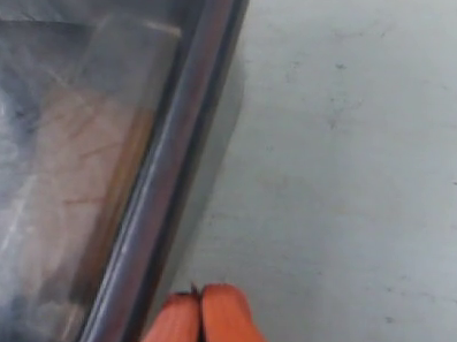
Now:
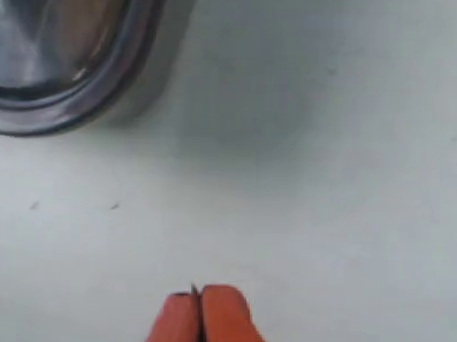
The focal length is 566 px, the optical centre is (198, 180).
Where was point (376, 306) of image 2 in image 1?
out of view
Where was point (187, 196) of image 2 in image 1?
out of view
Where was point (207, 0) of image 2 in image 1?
[214, 191]
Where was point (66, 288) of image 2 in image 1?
out of view
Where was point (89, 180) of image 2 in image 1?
out of view
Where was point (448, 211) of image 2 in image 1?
out of view
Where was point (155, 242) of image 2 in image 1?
out of view
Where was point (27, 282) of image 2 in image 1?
out of view
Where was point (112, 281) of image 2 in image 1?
out of view
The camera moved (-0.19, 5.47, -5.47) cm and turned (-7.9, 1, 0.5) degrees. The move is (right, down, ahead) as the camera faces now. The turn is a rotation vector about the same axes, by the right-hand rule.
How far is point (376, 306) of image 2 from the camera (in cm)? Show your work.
In image 1: out of view, so can't triangulate
Depth ≈ 21.7 cm
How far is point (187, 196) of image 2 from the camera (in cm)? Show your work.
In image 1: out of view, so can't triangulate
Depth ≈ 23.9 cm
